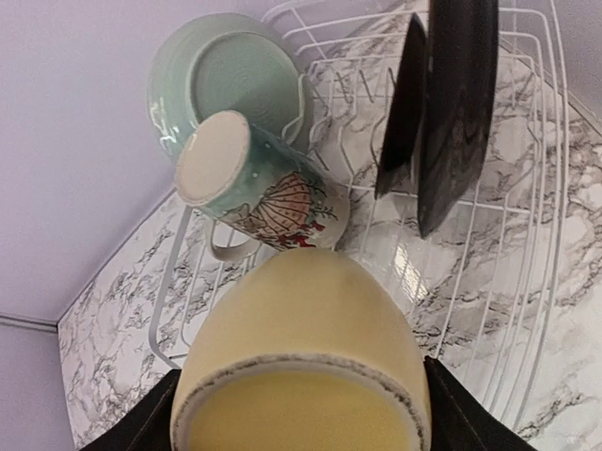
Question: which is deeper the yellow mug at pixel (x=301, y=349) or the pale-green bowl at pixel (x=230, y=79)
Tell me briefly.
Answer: The pale-green bowl, I'd say.

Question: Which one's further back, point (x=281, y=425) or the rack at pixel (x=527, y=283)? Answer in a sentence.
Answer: The rack at pixel (x=527, y=283) is farther.

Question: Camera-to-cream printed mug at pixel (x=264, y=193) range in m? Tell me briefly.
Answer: About 0.218 m from the camera.

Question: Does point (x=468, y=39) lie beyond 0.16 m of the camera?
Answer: no

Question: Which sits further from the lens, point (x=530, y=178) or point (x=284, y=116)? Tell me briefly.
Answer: Point (x=284, y=116).

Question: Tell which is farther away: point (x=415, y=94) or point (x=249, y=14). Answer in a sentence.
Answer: Point (x=249, y=14) sits farther back.

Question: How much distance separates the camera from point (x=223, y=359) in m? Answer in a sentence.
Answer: It's 0.069 m away.

